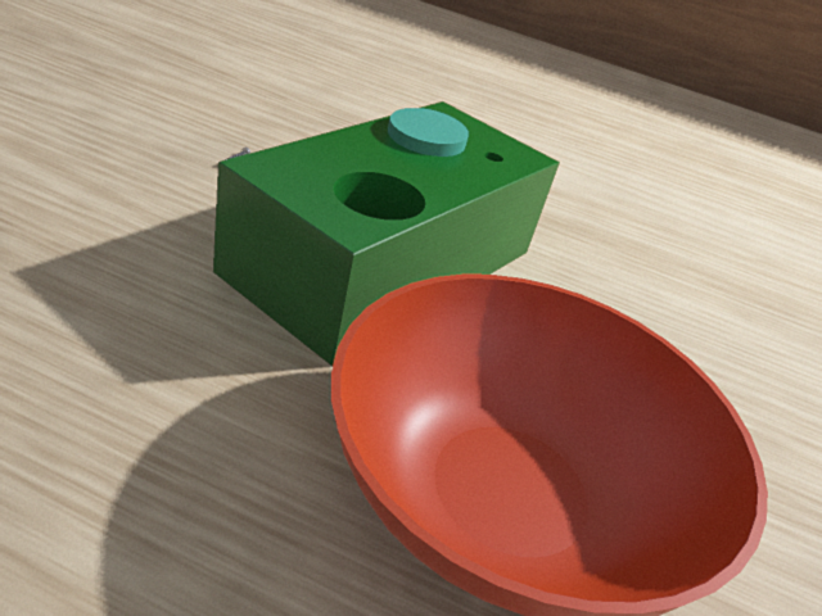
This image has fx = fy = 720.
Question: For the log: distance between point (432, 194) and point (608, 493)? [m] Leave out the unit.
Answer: 0.141

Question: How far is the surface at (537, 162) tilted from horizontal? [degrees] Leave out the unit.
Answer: 1

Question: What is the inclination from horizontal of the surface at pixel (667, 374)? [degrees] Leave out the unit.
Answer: 72

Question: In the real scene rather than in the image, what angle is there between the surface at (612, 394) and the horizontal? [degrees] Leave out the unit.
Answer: 53

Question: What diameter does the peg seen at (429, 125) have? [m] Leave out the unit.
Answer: 0.039

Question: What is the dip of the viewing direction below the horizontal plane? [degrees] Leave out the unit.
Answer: 37

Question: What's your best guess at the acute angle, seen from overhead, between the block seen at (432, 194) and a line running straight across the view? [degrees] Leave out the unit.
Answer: 50

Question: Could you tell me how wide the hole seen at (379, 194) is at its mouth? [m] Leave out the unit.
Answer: 0.039

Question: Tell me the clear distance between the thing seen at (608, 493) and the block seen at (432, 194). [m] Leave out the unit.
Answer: 0.015

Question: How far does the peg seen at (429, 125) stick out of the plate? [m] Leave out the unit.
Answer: 0.007

